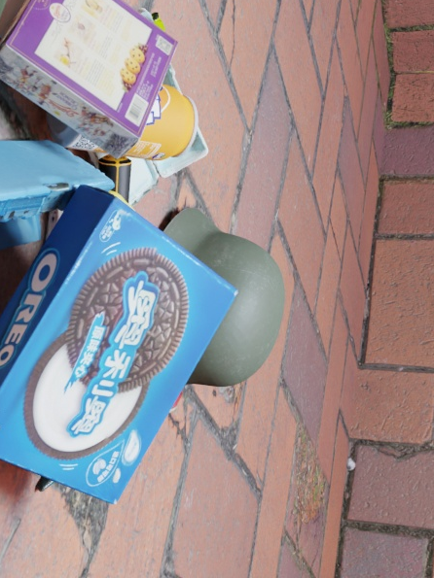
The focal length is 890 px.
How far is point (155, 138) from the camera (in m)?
0.860
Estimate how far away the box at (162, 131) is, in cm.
97.4
